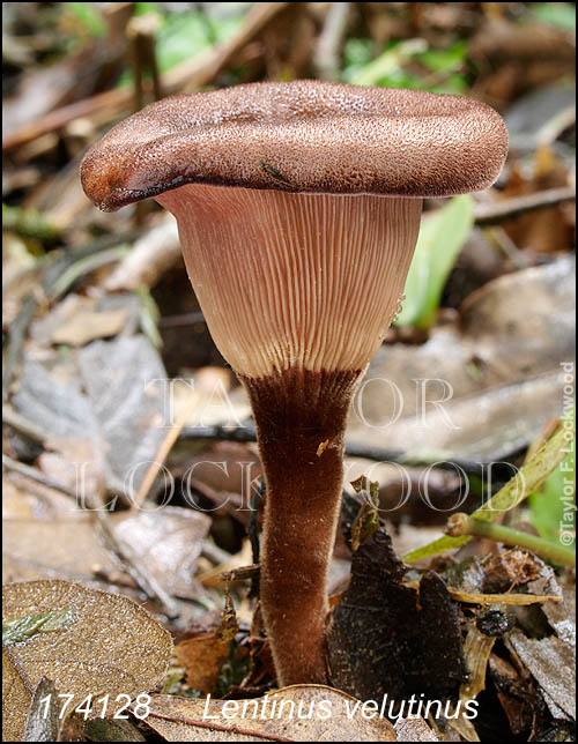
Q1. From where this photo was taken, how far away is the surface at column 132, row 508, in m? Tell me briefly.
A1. That's 0.230 metres.

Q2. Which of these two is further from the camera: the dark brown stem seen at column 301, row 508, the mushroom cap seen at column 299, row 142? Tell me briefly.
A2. My answer is the dark brown stem.

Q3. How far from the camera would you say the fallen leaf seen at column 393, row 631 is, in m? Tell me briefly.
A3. It's roughly 0.176 metres from the lens.

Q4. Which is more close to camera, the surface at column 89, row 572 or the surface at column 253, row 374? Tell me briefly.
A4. I'd say the surface at column 253, row 374.

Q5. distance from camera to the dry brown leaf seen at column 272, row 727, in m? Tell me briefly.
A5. Depth: 0.151 metres.

